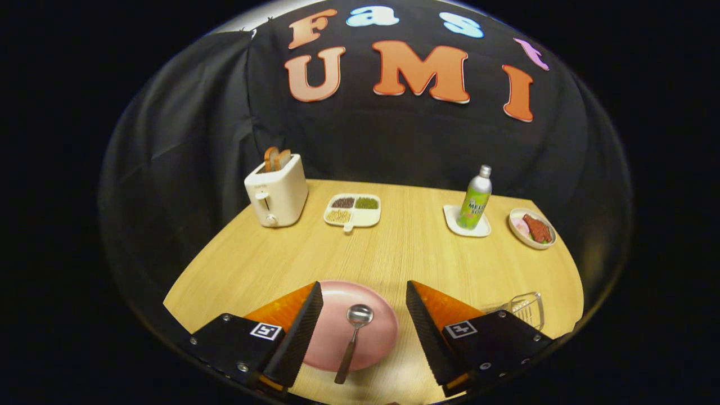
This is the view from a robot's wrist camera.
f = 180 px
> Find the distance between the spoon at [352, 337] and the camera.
22.2 cm
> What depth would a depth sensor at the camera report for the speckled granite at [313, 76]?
Not in view
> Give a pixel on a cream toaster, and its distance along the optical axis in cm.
[277, 194], 41.8 cm
